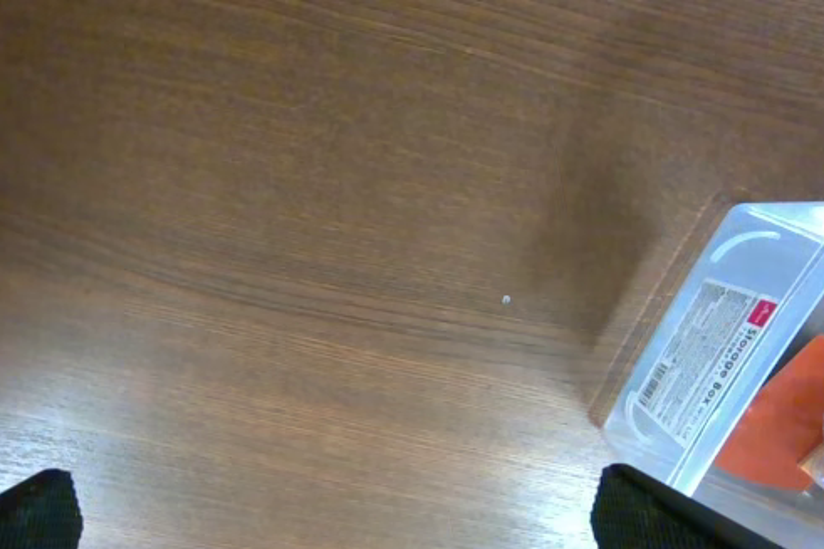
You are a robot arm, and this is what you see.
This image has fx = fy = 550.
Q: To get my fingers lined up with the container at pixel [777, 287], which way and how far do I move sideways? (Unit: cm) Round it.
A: About 20 centimeters right, I think.
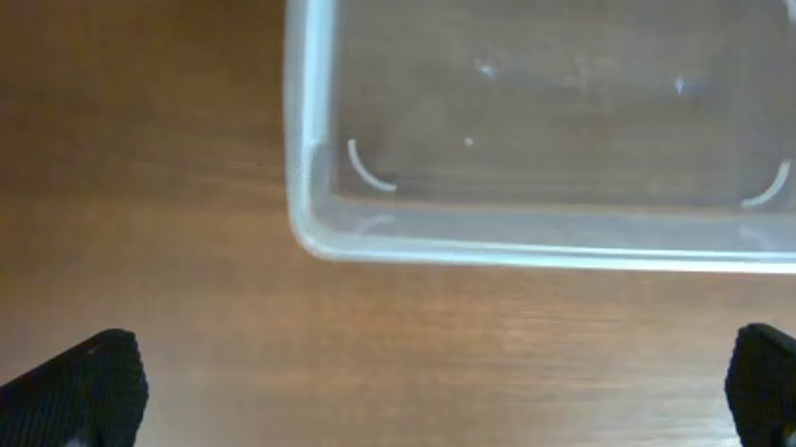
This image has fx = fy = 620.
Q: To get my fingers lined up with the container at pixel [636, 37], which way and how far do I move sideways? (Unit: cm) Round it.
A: About 12 centimeters right, I think.
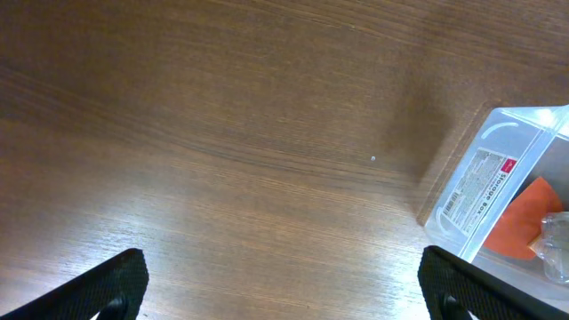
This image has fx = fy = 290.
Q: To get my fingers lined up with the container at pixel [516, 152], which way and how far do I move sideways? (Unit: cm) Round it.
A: About 20 centimeters right, I think.
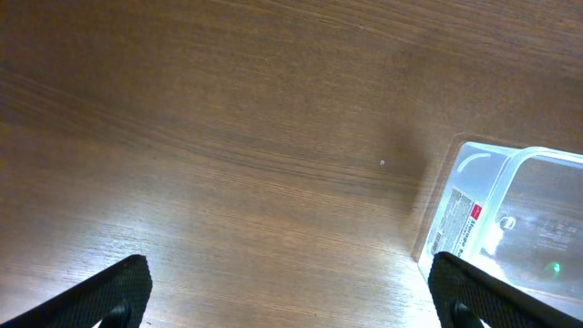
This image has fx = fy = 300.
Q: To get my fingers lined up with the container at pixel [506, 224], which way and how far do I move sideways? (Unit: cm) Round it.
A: About 25 centimeters right, I think.
